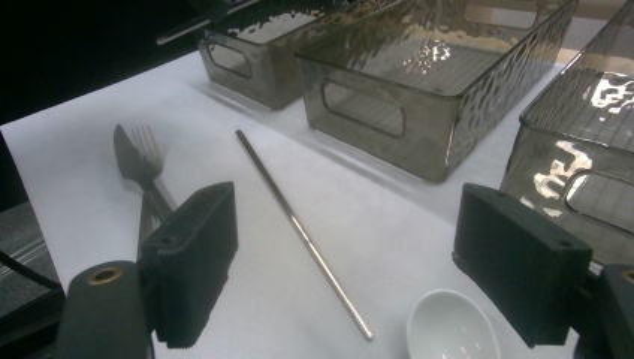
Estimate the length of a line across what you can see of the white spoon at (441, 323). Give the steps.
True size ≈ 4.1 cm
Opposite edges: (407, 323), (492, 323)
Size in the image = 492 − 407 = 85 px
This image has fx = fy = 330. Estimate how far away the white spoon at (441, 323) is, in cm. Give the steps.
Depth = focal length × true size / size in the image = 330 × 4.1 / 85 = 15.9 cm
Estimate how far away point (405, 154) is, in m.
0.26
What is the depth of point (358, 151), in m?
0.29
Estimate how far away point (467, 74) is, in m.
0.37
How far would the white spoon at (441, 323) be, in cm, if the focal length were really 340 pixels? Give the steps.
Depth = focal length × true size / size in the image = 340 × 4.1 / 85 = 16.4 cm
